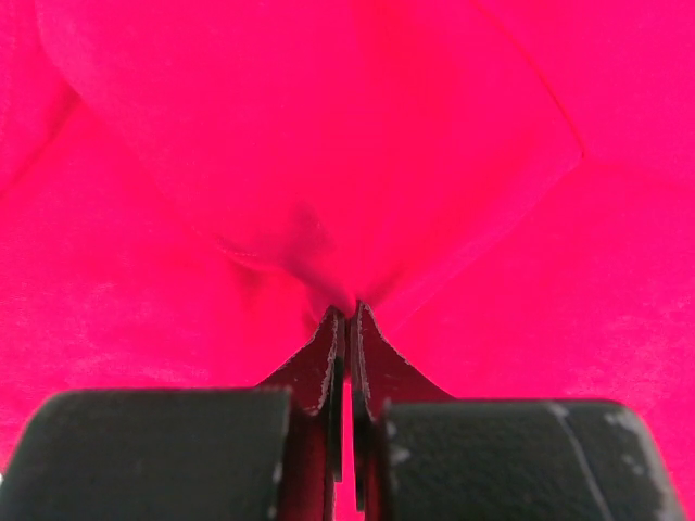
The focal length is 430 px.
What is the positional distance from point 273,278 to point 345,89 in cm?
7.5

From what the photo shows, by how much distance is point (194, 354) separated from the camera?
171mm

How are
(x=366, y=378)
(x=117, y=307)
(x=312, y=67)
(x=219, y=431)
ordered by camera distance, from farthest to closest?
(x=117, y=307), (x=312, y=67), (x=366, y=378), (x=219, y=431)

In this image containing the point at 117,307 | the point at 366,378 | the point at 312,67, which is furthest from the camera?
the point at 117,307

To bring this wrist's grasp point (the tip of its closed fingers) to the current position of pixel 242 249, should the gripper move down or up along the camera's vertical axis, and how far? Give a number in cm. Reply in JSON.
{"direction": "up", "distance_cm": 2.3}

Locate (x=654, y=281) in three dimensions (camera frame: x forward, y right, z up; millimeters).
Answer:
(172, 123, -8)

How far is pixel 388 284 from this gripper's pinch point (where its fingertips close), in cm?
2.4

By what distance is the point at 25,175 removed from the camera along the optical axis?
0.477ft

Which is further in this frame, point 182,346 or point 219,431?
point 182,346

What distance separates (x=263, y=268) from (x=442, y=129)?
3.28 inches

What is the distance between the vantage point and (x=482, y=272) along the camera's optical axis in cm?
16.8

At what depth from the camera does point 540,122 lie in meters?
0.150

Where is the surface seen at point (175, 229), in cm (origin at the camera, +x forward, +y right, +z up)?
(15.8, -6.6, 1.2)

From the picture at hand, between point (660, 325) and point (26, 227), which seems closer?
point (26, 227)

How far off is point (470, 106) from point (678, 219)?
0.096m

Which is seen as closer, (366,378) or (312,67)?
(366,378)

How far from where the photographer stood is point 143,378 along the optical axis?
0.172 meters

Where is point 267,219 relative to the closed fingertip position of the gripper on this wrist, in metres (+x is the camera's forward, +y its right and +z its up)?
(0.006, -0.030, 0.034)

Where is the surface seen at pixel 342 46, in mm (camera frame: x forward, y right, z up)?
(139, -4, 71)

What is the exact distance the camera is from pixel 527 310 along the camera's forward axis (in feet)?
0.567

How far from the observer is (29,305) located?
159 mm

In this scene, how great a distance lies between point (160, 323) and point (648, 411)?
8.54 inches

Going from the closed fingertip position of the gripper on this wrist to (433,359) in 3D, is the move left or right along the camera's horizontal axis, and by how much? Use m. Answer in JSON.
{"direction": "right", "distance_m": 0.035}

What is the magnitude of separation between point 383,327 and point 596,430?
0.140m

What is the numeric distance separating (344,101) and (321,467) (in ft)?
0.402

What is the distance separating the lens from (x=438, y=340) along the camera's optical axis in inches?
6.88

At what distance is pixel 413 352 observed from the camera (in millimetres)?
176
